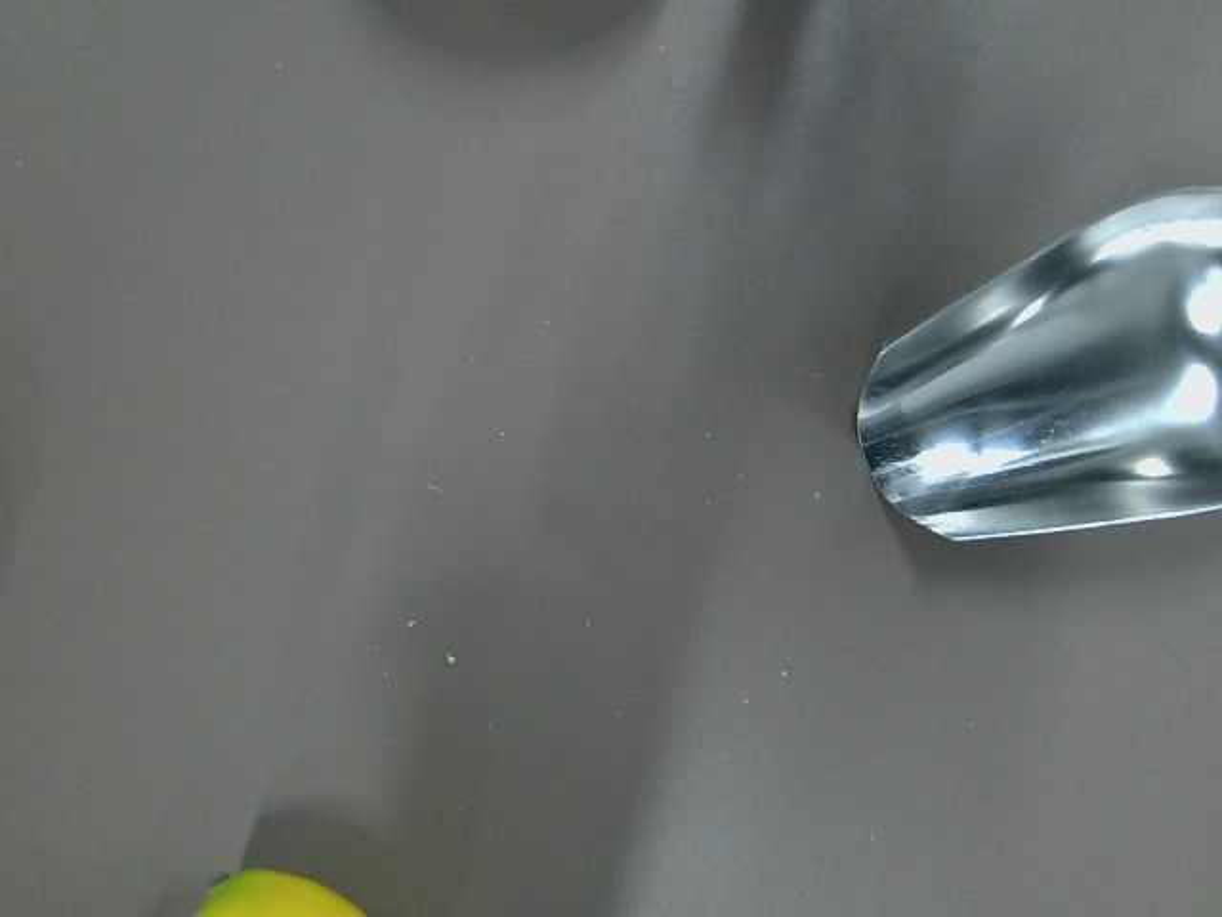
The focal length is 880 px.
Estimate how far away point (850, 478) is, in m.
0.317
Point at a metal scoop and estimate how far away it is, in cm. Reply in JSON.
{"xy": [1051, 405], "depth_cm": 29.2}
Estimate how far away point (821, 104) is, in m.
0.328
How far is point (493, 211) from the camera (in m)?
0.335
